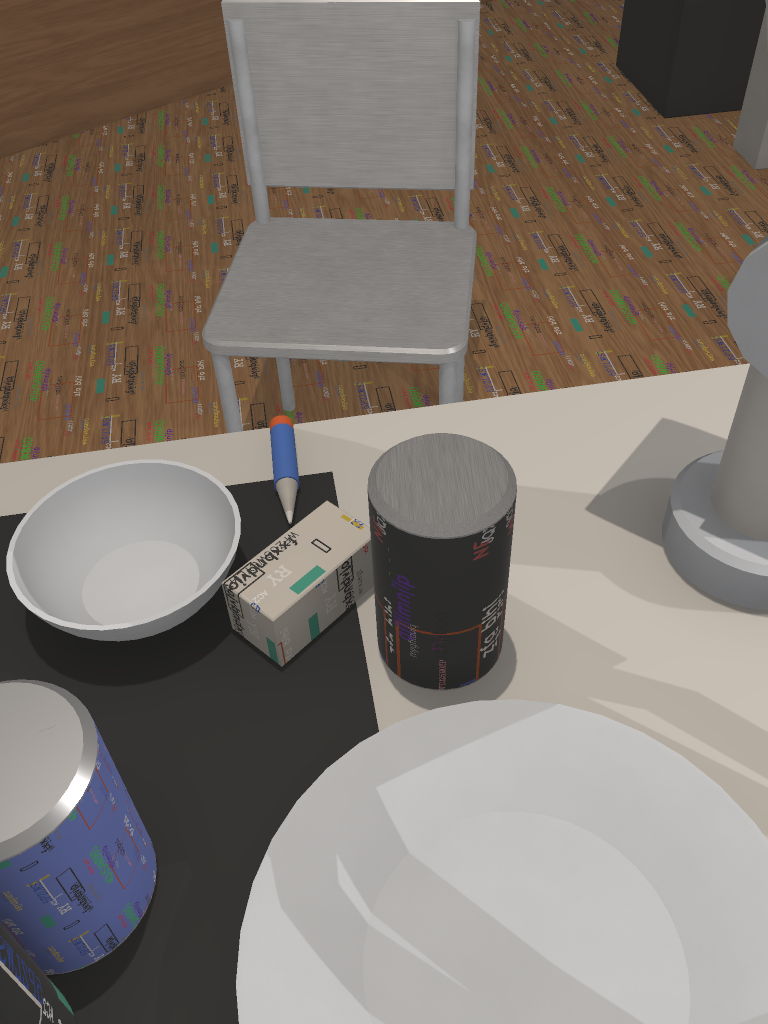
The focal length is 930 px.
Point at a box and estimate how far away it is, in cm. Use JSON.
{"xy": [301, 582], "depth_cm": 47.3}
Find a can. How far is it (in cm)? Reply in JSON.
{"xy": [441, 557], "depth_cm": 39.7}
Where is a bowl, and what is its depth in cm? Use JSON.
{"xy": [125, 549], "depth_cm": 54.2}
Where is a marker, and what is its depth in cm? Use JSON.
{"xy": [284, 462], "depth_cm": 57.3}
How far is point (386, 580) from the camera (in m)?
0.43
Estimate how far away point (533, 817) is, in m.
0.42
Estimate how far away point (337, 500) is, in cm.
57.0
